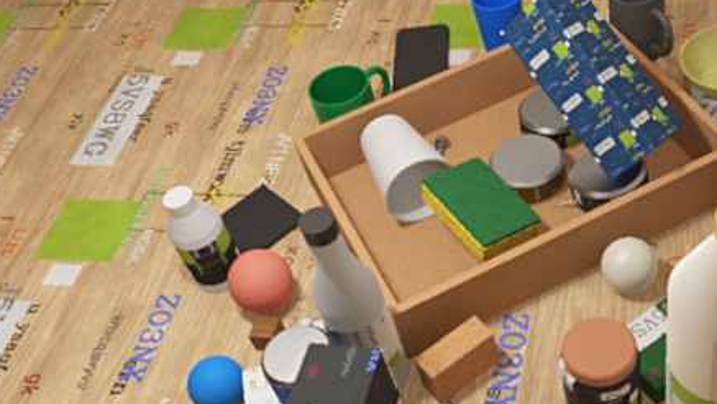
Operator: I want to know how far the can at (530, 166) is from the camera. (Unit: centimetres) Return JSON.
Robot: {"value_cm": 101.6}
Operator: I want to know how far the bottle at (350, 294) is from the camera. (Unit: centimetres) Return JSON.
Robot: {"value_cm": 79.7}
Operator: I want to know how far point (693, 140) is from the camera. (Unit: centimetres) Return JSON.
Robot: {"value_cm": 99.0}
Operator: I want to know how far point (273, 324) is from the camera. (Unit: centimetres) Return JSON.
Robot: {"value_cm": 96.6}
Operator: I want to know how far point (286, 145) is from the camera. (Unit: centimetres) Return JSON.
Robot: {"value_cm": 119.8}
